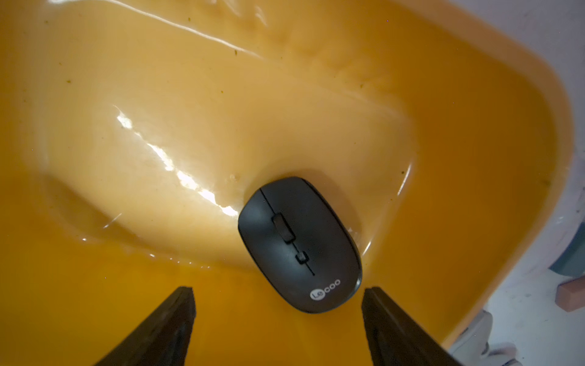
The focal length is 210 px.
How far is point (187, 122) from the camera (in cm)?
11.9
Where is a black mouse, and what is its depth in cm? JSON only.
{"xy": [295, 237], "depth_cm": 12.5}
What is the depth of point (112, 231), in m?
0.14
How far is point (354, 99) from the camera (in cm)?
12.3
